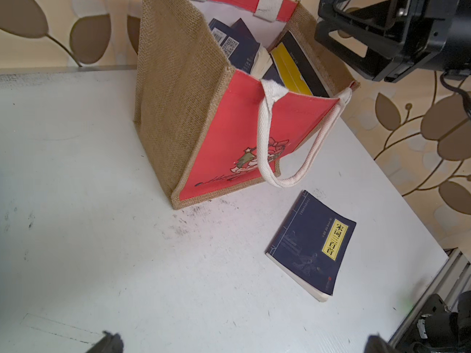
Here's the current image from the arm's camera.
measured depth of the yellow label at x=335, y=239: 0.498 m.
